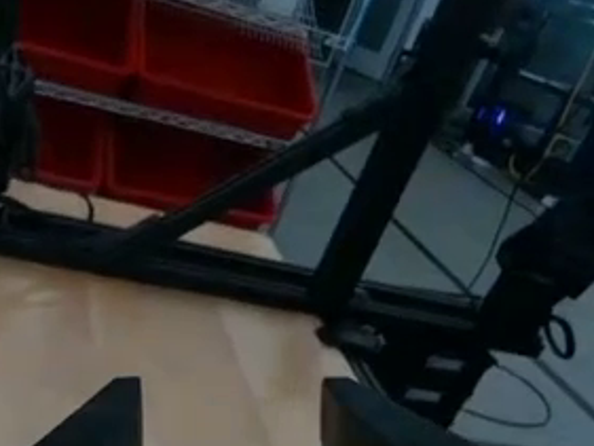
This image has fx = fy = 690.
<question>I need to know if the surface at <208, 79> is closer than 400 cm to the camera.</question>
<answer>Yep.</answer>
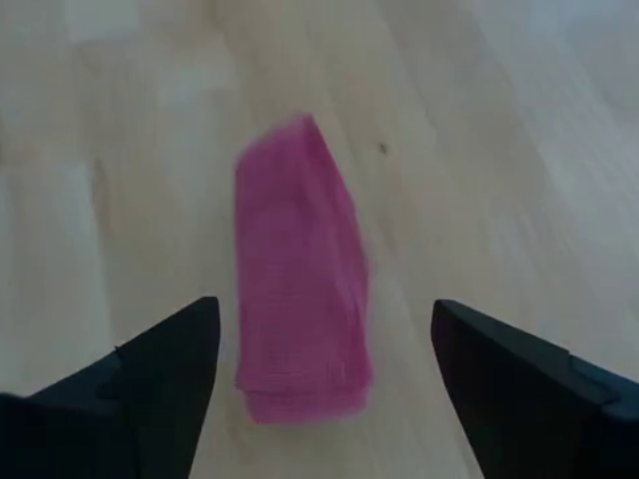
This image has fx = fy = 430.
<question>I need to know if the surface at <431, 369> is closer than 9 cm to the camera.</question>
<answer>Nope.</answer>
